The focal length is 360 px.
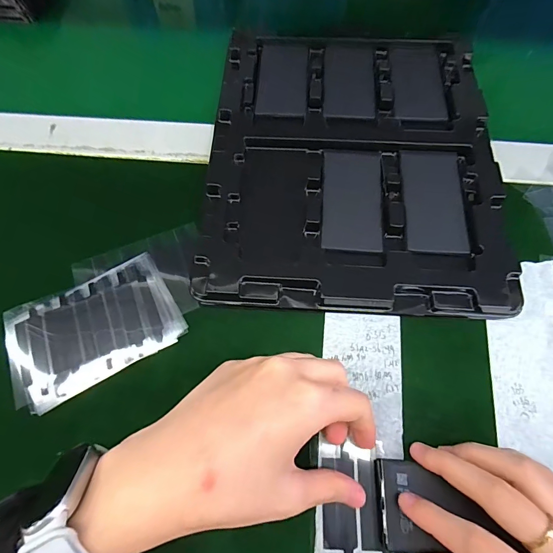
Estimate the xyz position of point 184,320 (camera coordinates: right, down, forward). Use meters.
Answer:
(-0.064, 0.031, 0.255)

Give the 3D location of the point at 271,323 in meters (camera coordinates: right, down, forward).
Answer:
(-0.004, 0.033, 0.256)

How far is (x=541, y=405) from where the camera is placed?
0.23 metres

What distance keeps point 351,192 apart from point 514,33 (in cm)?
36.0

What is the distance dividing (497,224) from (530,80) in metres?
0.35

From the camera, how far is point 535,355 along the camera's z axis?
0.780ft

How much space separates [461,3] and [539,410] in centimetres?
44.5

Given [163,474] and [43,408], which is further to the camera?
[43,408]

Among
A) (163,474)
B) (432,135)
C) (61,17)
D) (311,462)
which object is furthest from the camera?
(61,17)

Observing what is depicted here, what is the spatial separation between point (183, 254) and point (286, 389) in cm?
14.1

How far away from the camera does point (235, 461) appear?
162mm

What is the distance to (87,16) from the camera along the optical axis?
0.43 m

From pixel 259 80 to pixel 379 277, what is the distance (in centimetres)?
21.4

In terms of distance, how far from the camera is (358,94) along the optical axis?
31.5cm

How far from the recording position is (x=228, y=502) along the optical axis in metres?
0.16

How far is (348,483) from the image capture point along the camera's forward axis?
0.20 meters

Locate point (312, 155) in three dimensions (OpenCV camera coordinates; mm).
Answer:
(29, -98, 295)

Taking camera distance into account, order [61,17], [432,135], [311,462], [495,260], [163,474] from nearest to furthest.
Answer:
[163,474] < [311,462] < [495,260] < [432,135] < [61,17]

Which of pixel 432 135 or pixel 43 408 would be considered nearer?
pixel 43 408

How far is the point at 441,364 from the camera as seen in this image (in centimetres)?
23.8

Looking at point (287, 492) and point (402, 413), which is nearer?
point (287, 492)

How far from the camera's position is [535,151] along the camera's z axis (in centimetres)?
29.9

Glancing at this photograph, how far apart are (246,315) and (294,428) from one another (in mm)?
100
